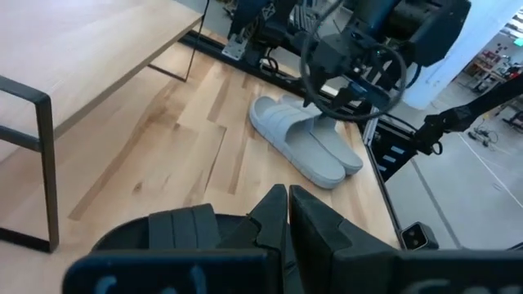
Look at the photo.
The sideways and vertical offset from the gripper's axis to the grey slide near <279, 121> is 1.7 cm to the right and 6.4 cm down.
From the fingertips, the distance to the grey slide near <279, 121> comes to 39.3 cm.
